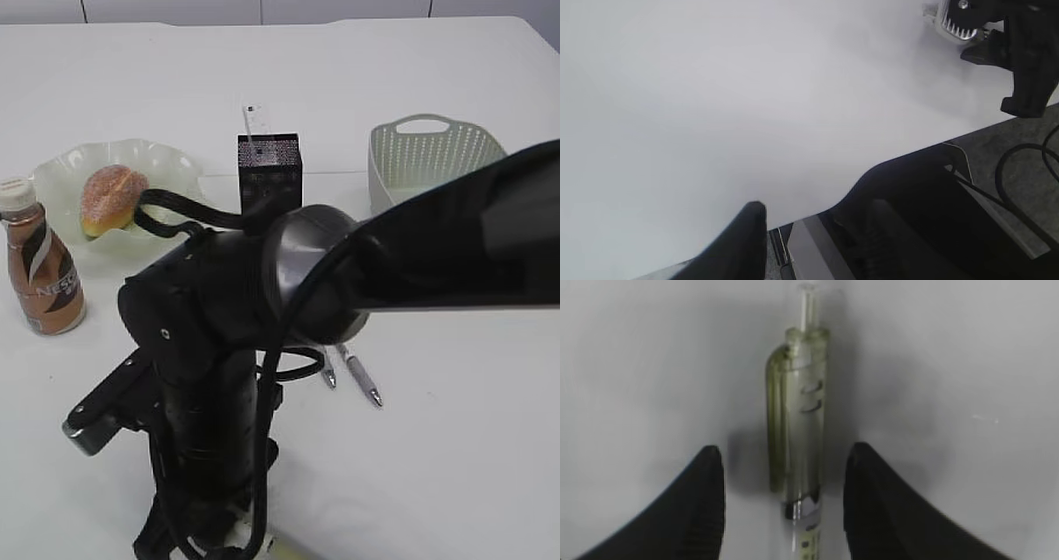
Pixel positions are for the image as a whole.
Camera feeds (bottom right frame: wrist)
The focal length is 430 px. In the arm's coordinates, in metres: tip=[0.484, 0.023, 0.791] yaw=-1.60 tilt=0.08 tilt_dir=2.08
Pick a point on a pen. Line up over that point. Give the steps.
Pen: pixel (798, 435)
Going straight down, the gripper lands at: (781, 456)
Offset right in the image ≈ 0.005 m
Offset up in the image ≈ 0.013 m
Image right, in the arm's axes = (cos(yaw), sin(yaw)) = (cos(-1.60), sin(-1.60)) = (-0.029, -1.000)
Image up, in the arm's axes = (-sin(yaw), cos(yaw)) = (1.000, -0.029)
Move = offset right × image right + offset up × image up = 0.005 × (-0.029, -1.000) + 0.013 × (1.000, -0.029) = (0.013, -0.005) m
Target = tip + move = (0.484, 0.023) + (0.013, -0.005) = (0.497, 0.018) m
Length of the move = √(0.013² + (-0.005)²) = 0.014 m
Lined up to begin with (within 0.02 m)? 0.014 < 0.02, so yes
